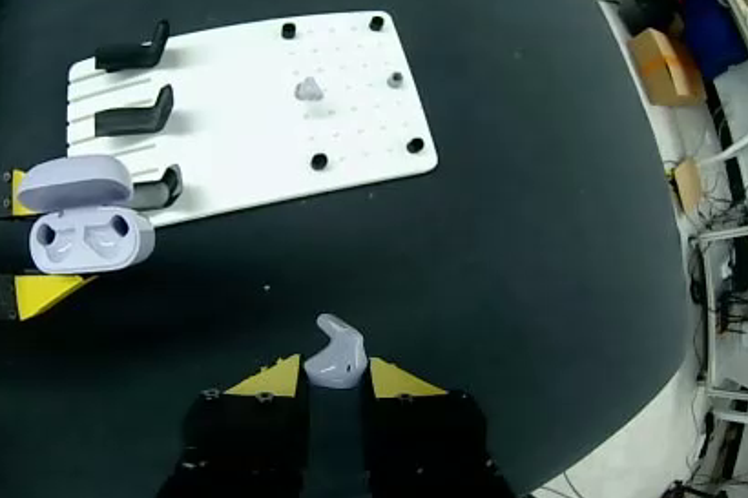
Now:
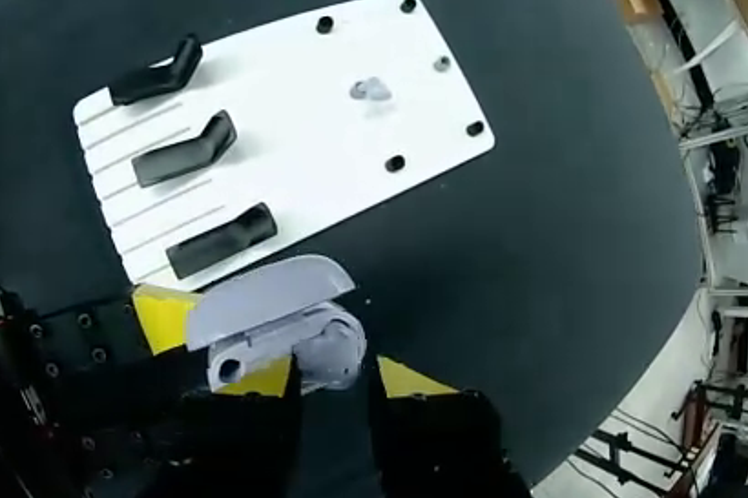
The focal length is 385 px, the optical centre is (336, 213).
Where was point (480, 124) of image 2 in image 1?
[421, 142]
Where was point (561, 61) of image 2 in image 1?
[541, 102]
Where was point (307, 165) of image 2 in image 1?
[238, 148]
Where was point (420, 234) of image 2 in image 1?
[334, 236]
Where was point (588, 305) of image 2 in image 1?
[523, 360]
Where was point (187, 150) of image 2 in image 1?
[137, 113]
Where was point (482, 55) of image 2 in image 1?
[448, 81]
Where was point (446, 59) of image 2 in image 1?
[399, 76]
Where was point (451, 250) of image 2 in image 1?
[364, 260]
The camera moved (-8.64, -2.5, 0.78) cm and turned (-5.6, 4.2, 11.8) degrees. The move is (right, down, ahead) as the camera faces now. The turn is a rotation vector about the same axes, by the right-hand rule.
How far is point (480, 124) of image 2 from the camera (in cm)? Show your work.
Same point in image 1: (421, 142)
Lens distortion: too large to triangulate
Estimated depth: about 29.1 cm
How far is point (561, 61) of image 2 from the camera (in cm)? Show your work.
Same point in image 1: (541, 102)
Lens distortion: too large to triangulate
Estimated depth: about 34.8 cm
